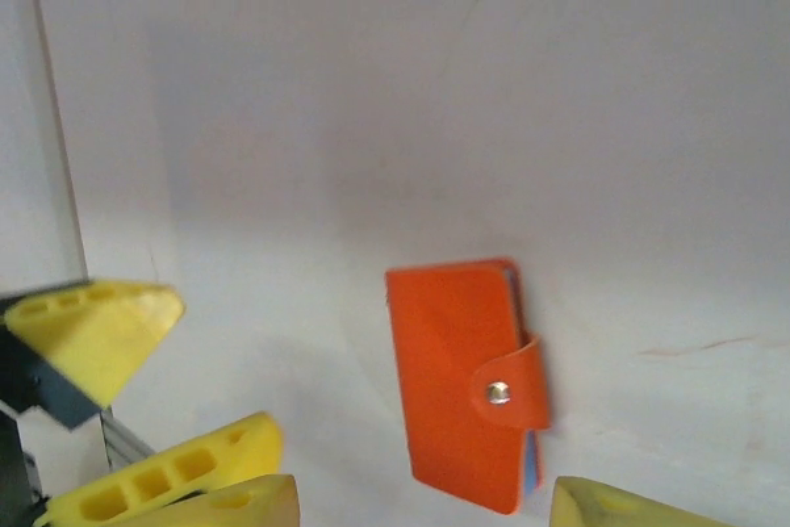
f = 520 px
Please estimate the fingertips' distance from the card holder @ (467, 381). [centimeters]
Answer: 12.7 centimeters
